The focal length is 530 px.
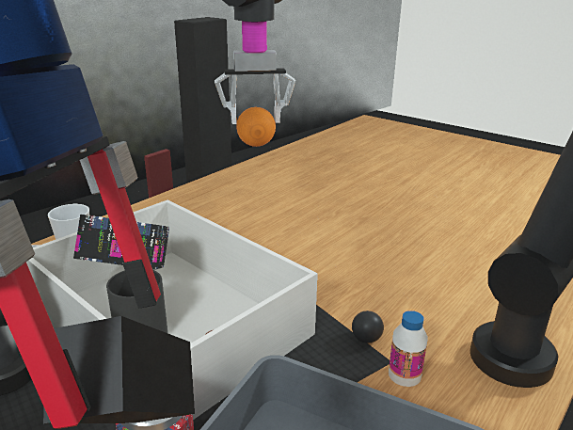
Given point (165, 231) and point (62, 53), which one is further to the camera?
point (165, 231)

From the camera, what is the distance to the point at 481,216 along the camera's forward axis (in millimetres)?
1305

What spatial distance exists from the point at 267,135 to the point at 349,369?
458 mm

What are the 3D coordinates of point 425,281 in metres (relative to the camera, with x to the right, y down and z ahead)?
(0.272, 0.131, 1.041)

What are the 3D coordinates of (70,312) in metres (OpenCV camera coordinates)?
(-0.329, 0.149, 0.803)

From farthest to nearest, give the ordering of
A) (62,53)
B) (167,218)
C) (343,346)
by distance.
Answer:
(167,218) > (343,346) > (62,53)

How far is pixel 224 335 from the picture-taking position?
0.716 meters

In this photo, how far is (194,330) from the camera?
0.890 metres

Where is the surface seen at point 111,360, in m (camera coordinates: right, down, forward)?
(-0.084, 0.070, 0.254)

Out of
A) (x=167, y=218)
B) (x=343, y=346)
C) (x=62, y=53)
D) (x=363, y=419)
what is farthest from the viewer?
(x=167, y=218)

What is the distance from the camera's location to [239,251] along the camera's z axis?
95.3 centimetres

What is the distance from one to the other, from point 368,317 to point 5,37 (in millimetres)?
718

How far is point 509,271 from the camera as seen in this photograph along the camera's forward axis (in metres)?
0.736

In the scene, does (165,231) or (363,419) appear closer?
(363,419)

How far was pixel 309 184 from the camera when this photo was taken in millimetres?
1474

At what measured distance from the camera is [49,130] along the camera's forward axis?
0.798ft

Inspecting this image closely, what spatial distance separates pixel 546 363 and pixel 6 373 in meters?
0.781

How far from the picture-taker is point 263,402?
0.745m

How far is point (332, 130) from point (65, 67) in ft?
5.592

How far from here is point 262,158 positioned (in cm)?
166.1

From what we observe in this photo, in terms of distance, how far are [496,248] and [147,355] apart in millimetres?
1029

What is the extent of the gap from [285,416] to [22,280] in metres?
0.580
